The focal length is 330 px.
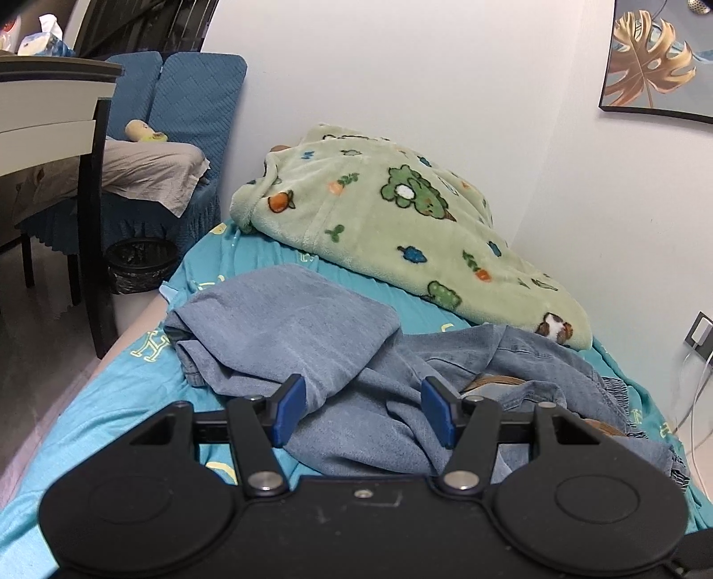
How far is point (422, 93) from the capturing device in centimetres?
102.1

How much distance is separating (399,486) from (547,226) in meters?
1.302

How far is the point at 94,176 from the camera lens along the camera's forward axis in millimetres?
470

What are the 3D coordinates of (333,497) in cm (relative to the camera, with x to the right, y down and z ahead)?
(-0.6, 3.6, 5.5)

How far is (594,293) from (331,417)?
92.6 centimetres

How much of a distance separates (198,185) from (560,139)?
4.385 ft

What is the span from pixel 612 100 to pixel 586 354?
88.5cm

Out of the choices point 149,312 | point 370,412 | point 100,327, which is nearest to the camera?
point 370,412

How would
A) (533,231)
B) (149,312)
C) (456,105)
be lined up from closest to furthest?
(149,312)
(456,105)
(533,231)

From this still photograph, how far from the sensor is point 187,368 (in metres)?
0.272

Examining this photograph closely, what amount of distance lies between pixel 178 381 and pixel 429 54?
50.12 inches

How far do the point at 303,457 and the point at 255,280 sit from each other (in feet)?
0.733

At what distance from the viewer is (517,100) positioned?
3.384ft

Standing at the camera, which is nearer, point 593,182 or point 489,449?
point 489,449

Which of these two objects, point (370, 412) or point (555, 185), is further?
point (555, 185)

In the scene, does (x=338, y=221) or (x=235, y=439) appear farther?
(x=338, y=221)

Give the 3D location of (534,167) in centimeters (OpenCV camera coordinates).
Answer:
(71.0, -57.5, 116.6)

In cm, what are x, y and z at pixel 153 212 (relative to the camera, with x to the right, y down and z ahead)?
(-56.8, -24.9, 73.8)

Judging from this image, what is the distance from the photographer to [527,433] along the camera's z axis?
89 mm

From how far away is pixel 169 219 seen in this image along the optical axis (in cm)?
76.8

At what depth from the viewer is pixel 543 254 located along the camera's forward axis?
1.115m

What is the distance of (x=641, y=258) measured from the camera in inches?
26.03

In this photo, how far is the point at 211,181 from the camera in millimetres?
950
